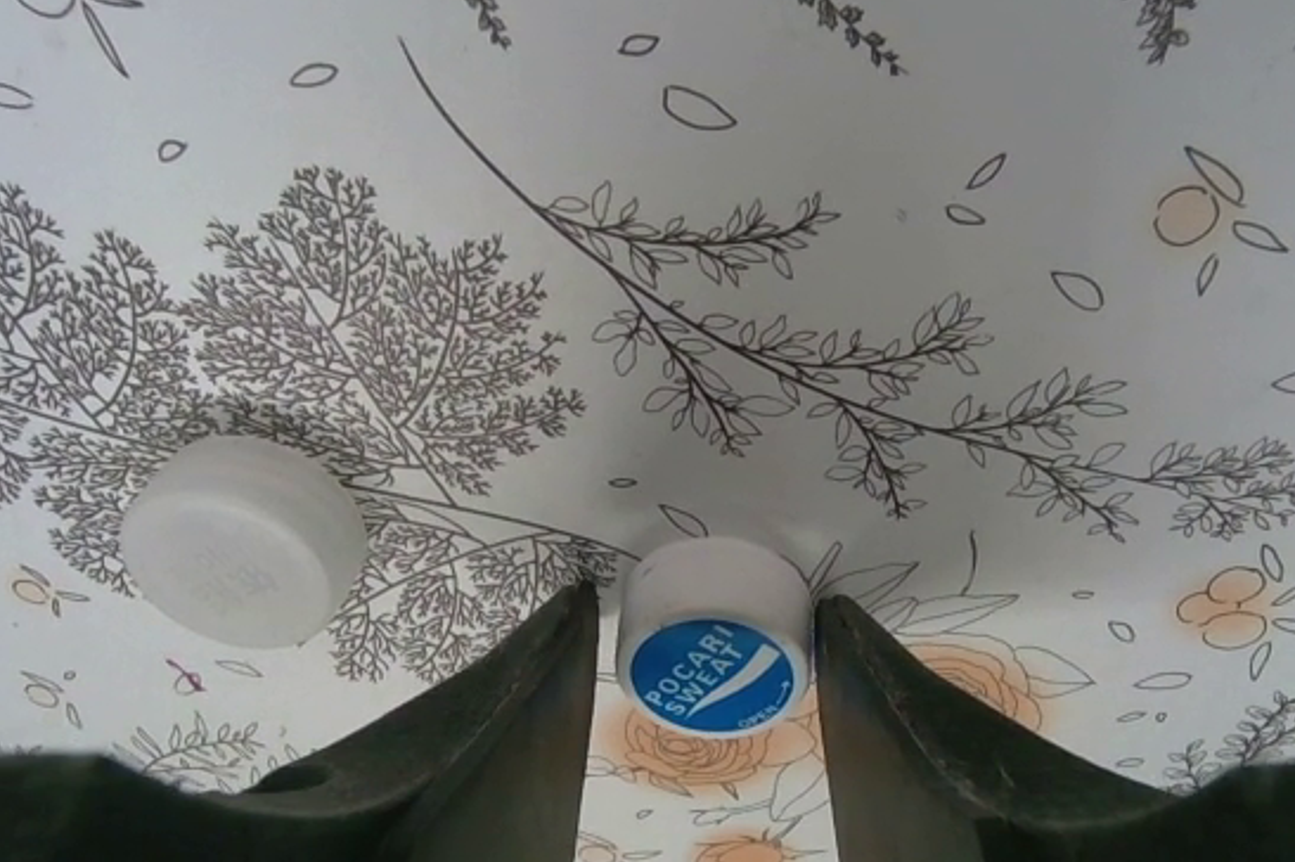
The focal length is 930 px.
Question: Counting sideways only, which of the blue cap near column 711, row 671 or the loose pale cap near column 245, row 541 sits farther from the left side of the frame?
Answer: The blue cap.

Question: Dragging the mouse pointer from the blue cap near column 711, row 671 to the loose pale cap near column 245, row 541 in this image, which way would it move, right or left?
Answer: Left.

